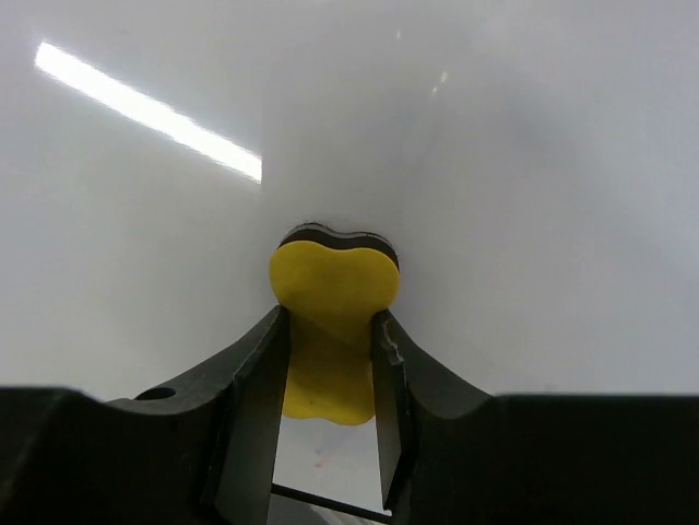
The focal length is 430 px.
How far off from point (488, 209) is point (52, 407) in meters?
0.133

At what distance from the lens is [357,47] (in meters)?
0.120

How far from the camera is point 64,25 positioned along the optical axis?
0.118m

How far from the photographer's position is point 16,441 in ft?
0.105

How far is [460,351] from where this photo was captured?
0.561 feet

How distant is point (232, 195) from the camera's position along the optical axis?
143mm

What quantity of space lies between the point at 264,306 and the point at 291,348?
0.031 meters

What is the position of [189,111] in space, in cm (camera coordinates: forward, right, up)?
(13.1, -4.9, 4.9)

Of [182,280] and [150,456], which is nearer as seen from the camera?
[150,456]

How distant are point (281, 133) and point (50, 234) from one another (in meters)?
0.096

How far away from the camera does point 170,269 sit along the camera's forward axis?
159 millimetres

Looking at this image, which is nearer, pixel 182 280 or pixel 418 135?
pixel 418 135

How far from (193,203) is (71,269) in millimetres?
59

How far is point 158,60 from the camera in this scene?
12.4cm

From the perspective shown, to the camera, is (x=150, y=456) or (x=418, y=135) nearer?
(x=150, y=456)

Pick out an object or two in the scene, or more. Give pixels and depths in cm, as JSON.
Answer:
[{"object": "eraser", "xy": [333, 291], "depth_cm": 13.3}]

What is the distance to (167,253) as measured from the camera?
15.6cm

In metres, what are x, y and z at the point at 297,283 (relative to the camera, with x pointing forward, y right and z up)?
(0.133, -0.016, -0.005)
